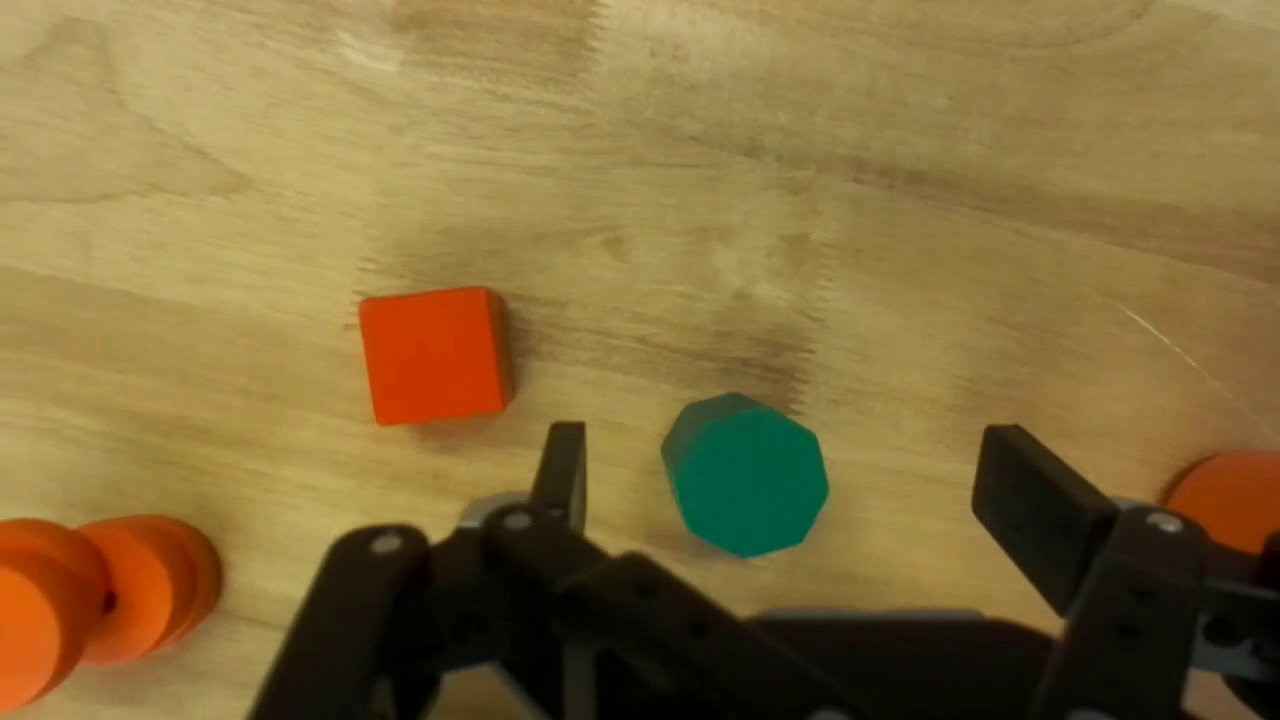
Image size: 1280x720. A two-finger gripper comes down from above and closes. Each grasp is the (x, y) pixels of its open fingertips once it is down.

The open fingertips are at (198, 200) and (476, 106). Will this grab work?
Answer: No

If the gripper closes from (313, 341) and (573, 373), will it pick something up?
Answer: Yes

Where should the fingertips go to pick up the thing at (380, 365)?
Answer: [[347, 367], [546, 339]]

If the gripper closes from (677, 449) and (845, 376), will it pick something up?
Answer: No

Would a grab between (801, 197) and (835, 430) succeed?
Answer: No

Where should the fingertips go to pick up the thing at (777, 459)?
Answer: [[656, 538], [799, 384]]

